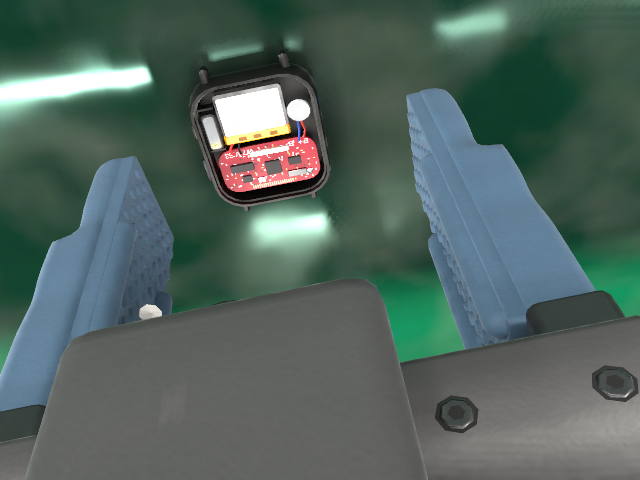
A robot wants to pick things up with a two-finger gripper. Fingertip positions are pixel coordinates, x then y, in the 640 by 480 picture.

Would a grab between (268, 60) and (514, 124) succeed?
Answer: No

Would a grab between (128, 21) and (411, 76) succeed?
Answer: No

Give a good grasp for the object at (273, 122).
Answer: [[162, 151], [358, 110]]

